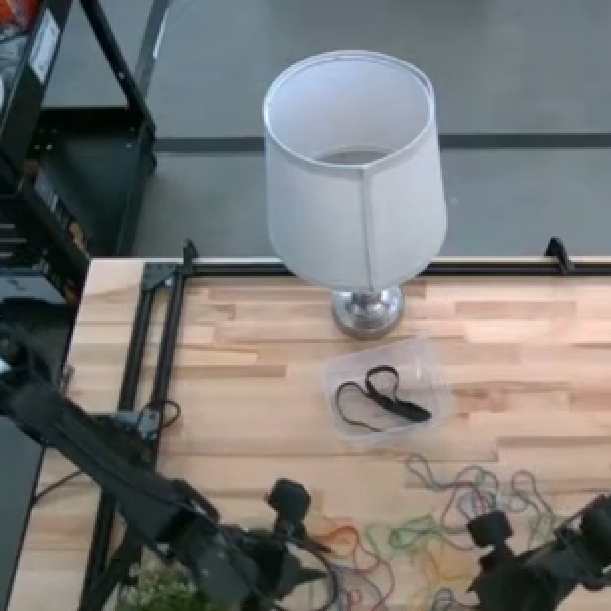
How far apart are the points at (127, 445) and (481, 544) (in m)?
0.520
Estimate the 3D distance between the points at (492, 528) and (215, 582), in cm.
35.4
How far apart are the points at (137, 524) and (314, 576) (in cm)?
25.8
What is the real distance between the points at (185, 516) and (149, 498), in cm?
4.7
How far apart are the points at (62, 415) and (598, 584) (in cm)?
60.8
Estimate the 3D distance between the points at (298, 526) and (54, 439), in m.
0.315
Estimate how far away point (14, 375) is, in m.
0.703
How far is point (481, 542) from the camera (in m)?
0.823
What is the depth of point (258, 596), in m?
0.825
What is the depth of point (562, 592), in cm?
67.7
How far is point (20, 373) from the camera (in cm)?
70.9
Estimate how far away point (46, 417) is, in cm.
66.5
